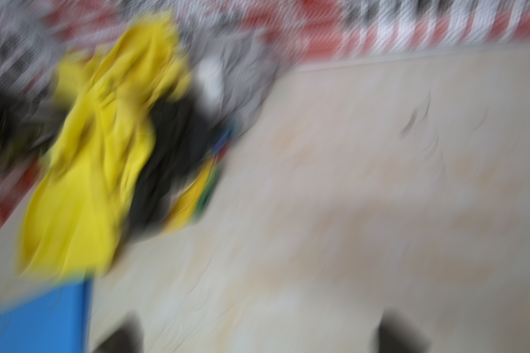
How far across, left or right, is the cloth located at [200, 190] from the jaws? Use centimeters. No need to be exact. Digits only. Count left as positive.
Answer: 8
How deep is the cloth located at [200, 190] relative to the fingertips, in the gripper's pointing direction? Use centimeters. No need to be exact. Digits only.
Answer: 27
